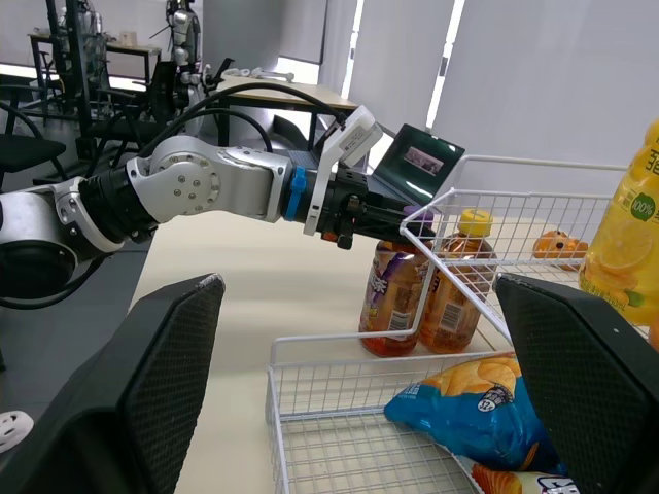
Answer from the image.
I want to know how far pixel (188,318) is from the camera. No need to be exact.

8 cm

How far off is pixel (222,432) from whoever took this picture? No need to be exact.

32 cm

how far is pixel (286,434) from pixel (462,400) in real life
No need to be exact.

14 cm

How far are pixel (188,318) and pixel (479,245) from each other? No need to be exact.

36 cm

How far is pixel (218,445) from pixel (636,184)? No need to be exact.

34 cm

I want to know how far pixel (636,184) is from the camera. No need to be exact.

24 cm

